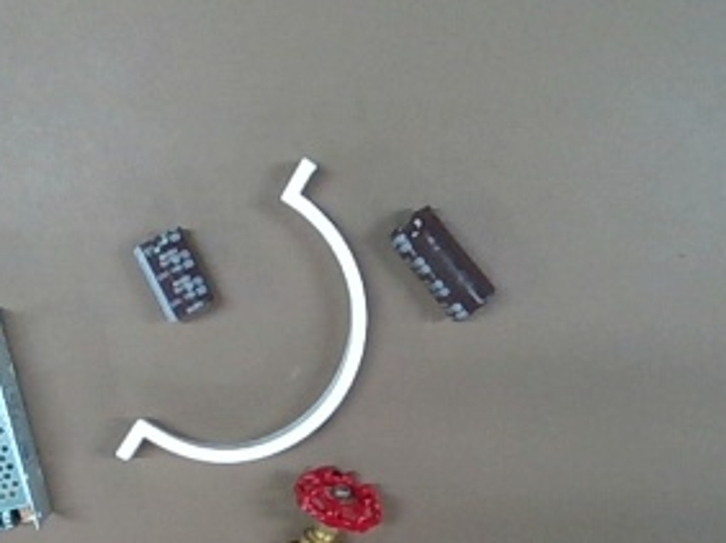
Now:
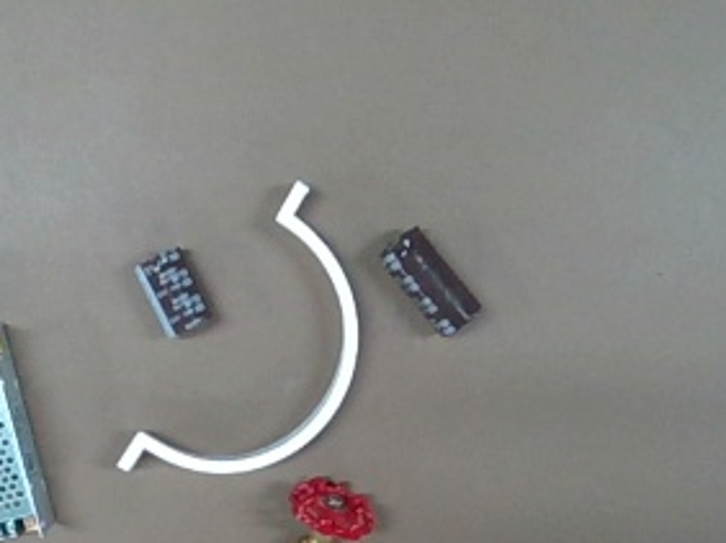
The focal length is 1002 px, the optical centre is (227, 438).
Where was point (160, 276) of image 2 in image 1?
[161, 258]
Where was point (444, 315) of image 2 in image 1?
[456, 298]
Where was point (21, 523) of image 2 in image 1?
[17, 514]
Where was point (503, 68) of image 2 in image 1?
[519, 39]
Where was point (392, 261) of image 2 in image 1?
[402, 242]
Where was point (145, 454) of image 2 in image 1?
[145, 442]
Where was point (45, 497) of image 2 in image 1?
[41, 487]
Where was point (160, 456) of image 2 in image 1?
[161, 445]
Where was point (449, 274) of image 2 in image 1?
[461, 255]
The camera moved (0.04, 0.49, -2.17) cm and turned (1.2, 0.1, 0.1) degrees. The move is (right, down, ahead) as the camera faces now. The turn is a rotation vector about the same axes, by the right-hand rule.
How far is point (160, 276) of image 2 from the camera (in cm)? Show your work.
Same point in image 1: (161, 258)
Lens distortion: small
Corrected for the turn = (161, 258) rotated by (-1.2, -0.1, -0.1) degrees = (159, 280)
Shift in y = 280 - 276 = 4 px, too small to triangulate
Depth: about 58.2 cm
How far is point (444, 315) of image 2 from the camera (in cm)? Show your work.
Same point in image 1: (456, 298)
Lens distortion: small
Corrected for the turn = (456, 298) rotated by (-1.2, -0.1, -0.1) degrees = (453, 319)
Shift in x = 453 - 444 = 9 px, too small to triangulate
Depth: about 57.3 cm
